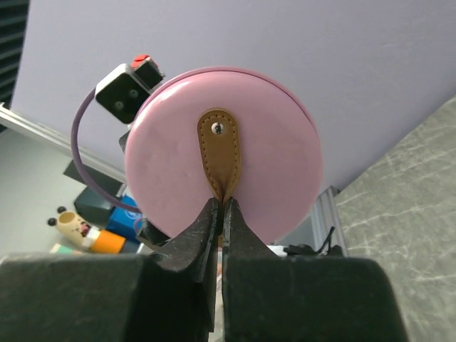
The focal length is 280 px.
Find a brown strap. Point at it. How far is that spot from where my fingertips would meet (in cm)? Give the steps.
Where the fingertips would meet: pixel (223, 204), depth ≈ 14.9 cm
Brown strap: pixel (217, 126), depth ≈ 12.6 cm
Ahead = object depth − fingertip depth = 12.6 − 14.9 = -2.3 cm
Right of the fingertips ≈ -0.2 cm
Down from the fingertips ≈ -3.8 cm
Straight-line distance = √(ahead² + right² + down²) = √((-2.3)² + (-0.2)² + (-3.8)²) = 4.4 cm
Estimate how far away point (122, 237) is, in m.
2.655
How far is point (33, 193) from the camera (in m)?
2.724
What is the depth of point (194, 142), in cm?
13.2
